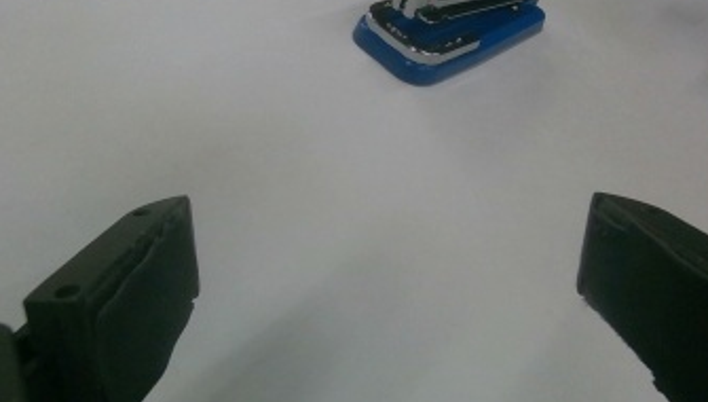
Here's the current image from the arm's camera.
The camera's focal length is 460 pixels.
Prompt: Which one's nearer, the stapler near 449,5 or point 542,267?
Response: Point 542,267

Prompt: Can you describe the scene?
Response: A mostly bare white surface fills the view, with a blue, black and silver stapler partly cut off at the top edge. Two dark gripper fingers reach in from the lower left and right, with nothing between them.

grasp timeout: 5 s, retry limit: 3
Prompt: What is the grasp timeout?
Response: 5 s

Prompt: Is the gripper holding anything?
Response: No, it's empty.

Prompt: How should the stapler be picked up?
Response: Grip it firmly across its sides.

